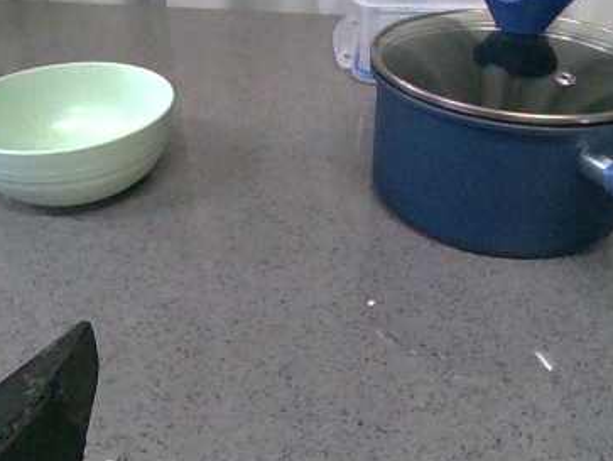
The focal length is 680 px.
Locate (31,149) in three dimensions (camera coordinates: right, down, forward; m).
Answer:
(-0.189, -0.056, 0.457)

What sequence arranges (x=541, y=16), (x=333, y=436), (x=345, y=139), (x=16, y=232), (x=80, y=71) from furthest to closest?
1. (x=345, y=139)
2. (x=80, y=71)
3. (x=16, y=232)
4. (x=541, y=16)
5. (x=333, y=436)

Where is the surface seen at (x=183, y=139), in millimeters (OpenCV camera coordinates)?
(-92, -69, 501)

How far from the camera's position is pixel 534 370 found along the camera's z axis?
0.311 meters

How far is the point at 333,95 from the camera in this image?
1.876 ft

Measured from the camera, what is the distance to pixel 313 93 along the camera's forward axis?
1.887 ft

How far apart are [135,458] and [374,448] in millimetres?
95

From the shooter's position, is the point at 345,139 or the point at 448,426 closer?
the point at 448,426

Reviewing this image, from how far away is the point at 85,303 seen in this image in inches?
13.68

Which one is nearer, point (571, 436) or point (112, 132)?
point (571, 436)

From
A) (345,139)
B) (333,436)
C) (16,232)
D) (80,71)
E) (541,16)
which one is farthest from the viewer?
(345,139)

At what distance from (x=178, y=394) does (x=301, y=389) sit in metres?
0.054

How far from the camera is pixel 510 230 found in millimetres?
366

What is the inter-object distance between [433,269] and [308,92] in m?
0.259

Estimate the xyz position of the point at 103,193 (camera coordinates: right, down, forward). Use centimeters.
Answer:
(-12.2, -2.3, 40.2)

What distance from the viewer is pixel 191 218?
41.2cm

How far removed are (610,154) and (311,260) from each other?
6.48 inches

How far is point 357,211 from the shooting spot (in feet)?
1.381

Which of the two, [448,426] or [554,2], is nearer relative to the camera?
[448,426]

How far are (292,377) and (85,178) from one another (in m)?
0.171

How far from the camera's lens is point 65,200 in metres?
0.394

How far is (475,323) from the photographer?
0.336 m

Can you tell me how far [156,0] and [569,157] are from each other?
63.3 cm
